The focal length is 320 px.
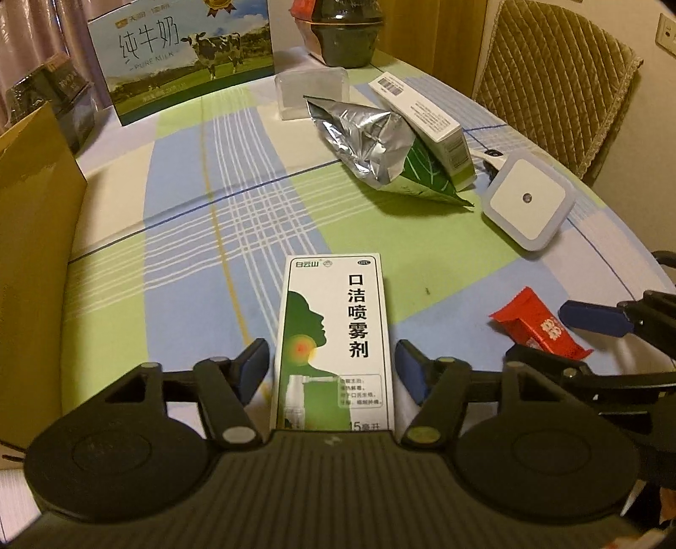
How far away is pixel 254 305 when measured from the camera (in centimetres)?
20.0

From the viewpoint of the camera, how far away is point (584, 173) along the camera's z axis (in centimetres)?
54.3

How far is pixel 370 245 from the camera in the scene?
22.7cm

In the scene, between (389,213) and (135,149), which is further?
(135,149)

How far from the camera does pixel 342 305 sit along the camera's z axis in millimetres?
155

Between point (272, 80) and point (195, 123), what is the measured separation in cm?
15.5

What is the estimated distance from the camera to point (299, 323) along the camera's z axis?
0.150m

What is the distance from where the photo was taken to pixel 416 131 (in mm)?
235

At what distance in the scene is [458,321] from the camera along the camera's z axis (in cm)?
18.7

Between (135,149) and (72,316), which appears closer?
(72,316)

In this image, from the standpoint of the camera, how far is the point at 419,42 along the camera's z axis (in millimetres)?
654

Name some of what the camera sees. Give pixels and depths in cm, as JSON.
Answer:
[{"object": "white square plug-in light", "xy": [527, 202], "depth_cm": 20.0}, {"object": "milk carton", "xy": [185, 55], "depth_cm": 35.5}, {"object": "padded chair", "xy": [557, 85], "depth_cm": 51.5}, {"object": "long white box", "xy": [422, 113], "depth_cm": 22.3}, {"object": "packet", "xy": [537, 325], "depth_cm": 15.6}, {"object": "checked tablecloth", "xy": [211, 220], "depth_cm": 25.0}]

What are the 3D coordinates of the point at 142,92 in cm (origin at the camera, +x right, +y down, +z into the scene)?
(-29.2, -26.7, 36.3)

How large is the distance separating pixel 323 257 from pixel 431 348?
83 mm

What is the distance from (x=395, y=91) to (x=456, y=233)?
0.137 meters

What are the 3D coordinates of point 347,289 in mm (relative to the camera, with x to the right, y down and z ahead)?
(7, 12, 160)

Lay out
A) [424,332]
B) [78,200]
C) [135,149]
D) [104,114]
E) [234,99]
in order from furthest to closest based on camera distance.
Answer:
[104,114] > [234,99] > [135,149] > [78,200] > [424,332]

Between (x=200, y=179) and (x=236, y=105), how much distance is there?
168 mm
